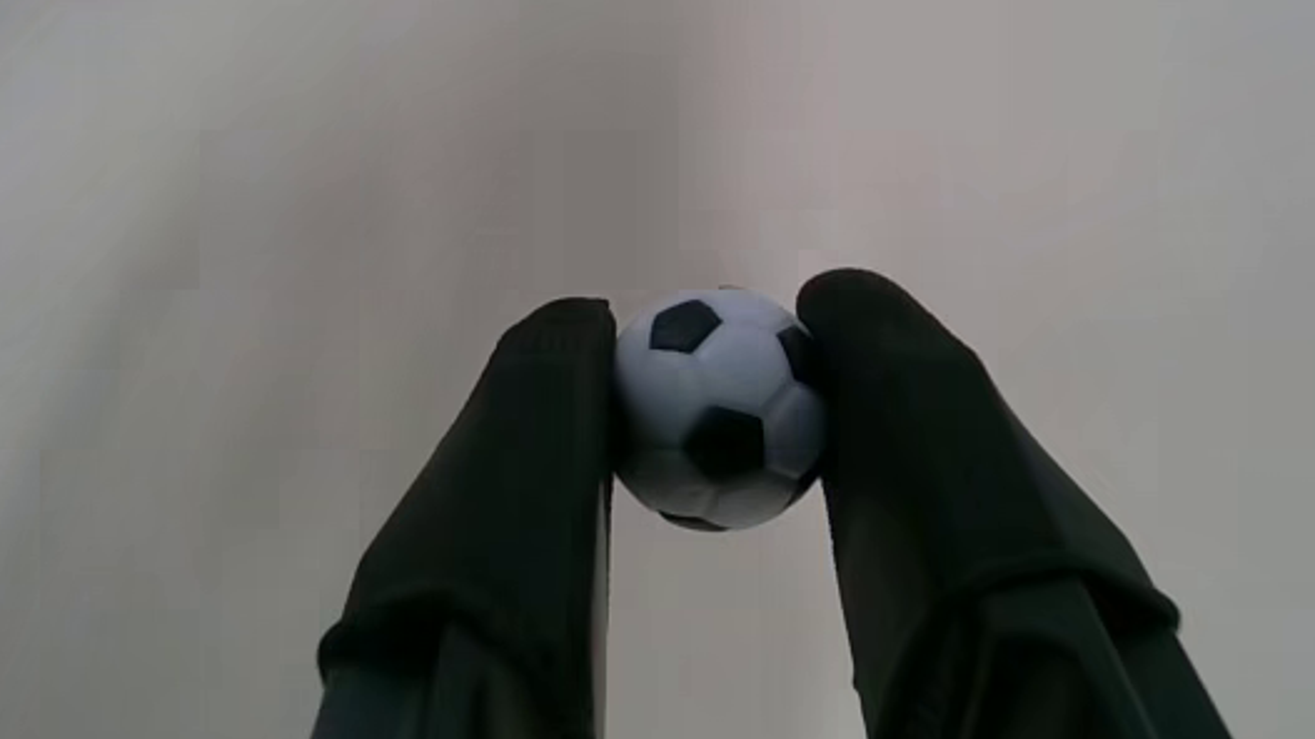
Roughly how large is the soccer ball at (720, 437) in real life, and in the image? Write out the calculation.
Real span ~ 2.1 cm
Opposite edges: (717, 290), (723, 530)
Apparent span = sqrt((723 - 717)**2 + (530 - 290)**2) = 240 px
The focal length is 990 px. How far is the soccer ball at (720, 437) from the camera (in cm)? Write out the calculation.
Distance = focal length * real span / apparent span = 990 * 2.1 / 240 = 8.7 cm
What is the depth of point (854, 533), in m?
0.079
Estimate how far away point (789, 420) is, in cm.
8.2
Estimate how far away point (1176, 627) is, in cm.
6.2
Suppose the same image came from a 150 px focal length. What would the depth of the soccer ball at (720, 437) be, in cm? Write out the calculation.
Distance = focal length * real span / apparent span = 150 * 2.1 / 240 = 1.3 cm
